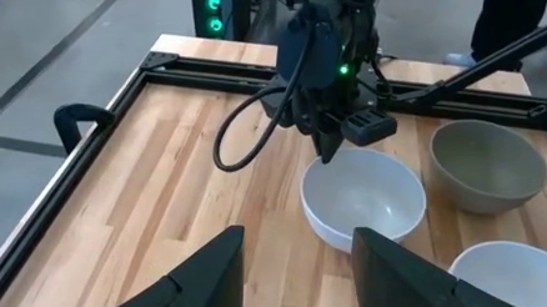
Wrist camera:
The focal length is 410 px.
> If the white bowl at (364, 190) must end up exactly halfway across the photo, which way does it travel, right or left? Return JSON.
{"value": "left"}
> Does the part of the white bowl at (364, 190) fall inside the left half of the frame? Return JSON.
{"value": "no"}
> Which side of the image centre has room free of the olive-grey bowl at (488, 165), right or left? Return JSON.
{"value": "left"}
